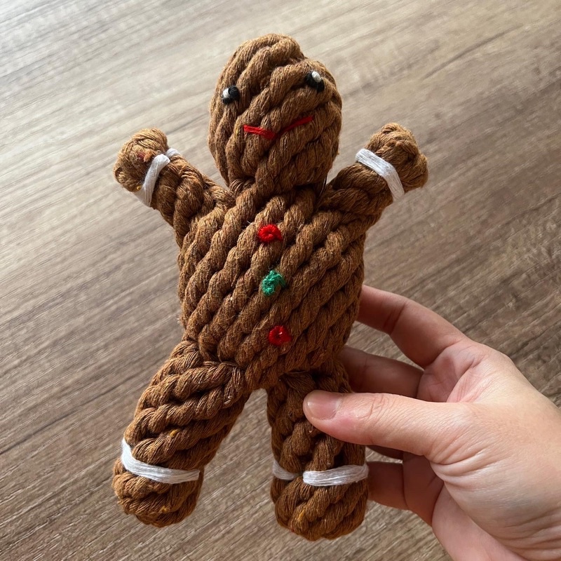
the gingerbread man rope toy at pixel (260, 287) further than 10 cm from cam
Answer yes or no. yes
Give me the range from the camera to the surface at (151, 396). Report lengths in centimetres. 29.5
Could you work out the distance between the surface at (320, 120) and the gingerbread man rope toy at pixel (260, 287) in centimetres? 6.5
